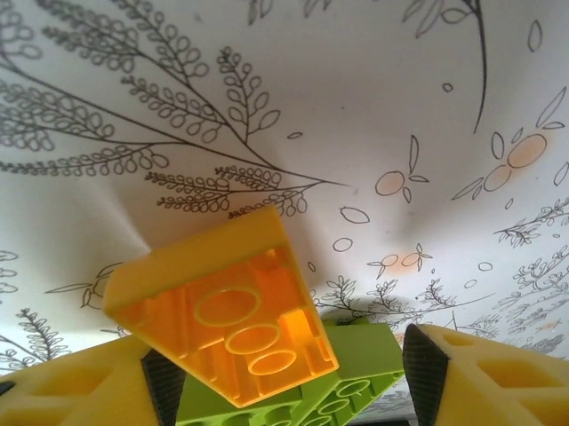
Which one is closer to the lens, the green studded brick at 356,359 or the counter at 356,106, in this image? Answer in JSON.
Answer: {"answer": "counter"}
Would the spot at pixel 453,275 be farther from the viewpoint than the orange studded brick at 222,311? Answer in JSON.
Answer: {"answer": true}
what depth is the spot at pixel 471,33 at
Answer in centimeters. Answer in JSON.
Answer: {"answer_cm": 7}
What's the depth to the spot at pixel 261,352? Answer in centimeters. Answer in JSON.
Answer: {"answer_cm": 9}
